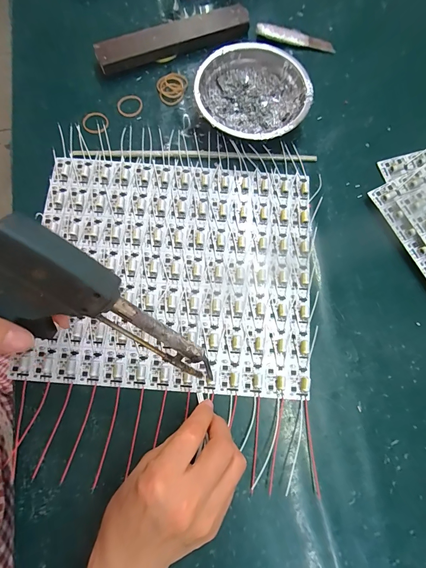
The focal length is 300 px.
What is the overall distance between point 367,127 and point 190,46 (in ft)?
0.795

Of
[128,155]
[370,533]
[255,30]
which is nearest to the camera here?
[370,533]

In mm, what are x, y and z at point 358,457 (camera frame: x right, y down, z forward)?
(135, 160, 274)

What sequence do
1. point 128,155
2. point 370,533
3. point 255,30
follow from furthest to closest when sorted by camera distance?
point 255,30 > point 128,155 > point 370,533

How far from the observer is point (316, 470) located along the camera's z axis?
272 millimetres

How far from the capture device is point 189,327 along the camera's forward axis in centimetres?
30.0

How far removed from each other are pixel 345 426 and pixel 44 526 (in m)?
0.282

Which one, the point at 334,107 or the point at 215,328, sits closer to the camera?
the point at 215,328

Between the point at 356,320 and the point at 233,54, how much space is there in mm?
328

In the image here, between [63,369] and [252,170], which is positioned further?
[252,170]

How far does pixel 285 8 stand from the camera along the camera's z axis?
39.9 centimetres

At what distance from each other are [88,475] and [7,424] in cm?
12.2

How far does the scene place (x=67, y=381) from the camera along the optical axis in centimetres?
28.6

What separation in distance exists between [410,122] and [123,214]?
355 millimetres

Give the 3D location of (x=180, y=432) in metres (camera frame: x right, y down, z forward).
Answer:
(-0.025, 0.114, 0.228)

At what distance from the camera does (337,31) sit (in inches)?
15.36

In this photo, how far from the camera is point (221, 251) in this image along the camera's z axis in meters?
0.319

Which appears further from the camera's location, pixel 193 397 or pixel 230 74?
pixel 230 74

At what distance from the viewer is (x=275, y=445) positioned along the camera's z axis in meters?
0.275

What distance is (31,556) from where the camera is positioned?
0.250 m

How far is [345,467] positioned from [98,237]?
330 mm

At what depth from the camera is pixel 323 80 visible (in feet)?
1.213

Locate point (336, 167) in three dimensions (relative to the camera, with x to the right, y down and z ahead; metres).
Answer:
(0.143, -0.134, 0.344)
